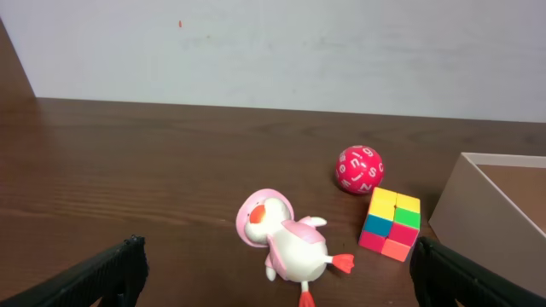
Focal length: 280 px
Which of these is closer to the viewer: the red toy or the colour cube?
That's the colour cube.
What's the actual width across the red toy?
5.8cm wide.
